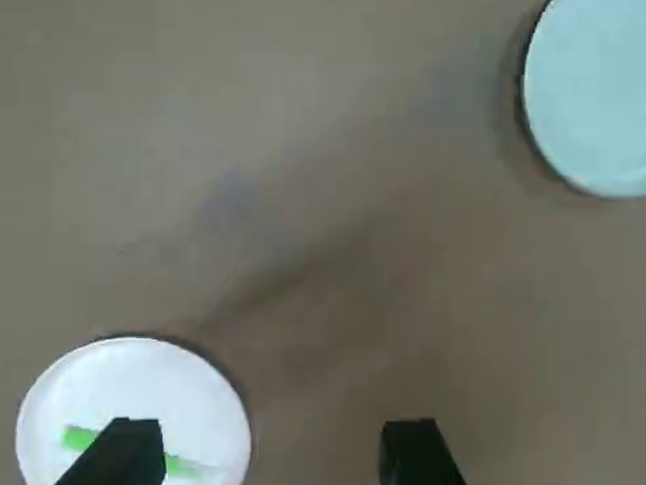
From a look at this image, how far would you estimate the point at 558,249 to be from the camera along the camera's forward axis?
0.438 m

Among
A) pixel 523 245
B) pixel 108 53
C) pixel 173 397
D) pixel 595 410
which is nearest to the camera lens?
pixel 108 53

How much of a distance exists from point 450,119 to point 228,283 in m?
0.221

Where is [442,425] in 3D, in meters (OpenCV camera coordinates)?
(0.106, 0.163, 0.447)

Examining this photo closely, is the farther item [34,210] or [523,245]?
[523,245]

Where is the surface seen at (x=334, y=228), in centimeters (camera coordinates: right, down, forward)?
(0.9, -1.1, 41.2)

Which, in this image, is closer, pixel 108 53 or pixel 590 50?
pixel 108 53

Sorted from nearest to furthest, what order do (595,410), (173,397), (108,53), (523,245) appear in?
(108,53) → (173,397) → (523,245) → (595,410)

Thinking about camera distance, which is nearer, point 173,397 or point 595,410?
point 173,397

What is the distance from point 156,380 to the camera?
0.402 meters

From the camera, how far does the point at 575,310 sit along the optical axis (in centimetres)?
44.8

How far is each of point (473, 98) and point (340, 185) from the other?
0.127 meters

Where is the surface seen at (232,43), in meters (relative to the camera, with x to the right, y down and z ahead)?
(-0.068, -0.148, 0.384)

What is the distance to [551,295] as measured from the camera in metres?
0.443

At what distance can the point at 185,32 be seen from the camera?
37.9 centimetres

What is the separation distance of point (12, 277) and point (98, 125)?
13.7 cm

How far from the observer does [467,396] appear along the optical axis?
44.6 cm

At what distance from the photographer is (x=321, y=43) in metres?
0.392

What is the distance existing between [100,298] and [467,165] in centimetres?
31.4

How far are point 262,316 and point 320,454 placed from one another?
13.5 centimetres

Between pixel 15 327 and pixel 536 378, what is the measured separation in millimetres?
444

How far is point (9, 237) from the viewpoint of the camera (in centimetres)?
38.2

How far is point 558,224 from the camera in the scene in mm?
435
